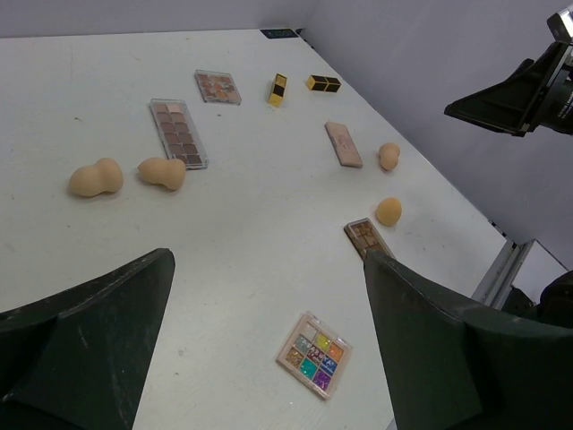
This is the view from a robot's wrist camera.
From the hand's current position, the tan egg-shaped sponge at <98, 178> is to the left.
The axial distance from the jaws to the tan egg-shaped sponge at <98, 178> is 196 mm.
Compared with the jaws, the small palette at <315, 356> is off to the right.
For the fingertips to be even with the small palette at <315, 356>, the arm must advance 50 mm.
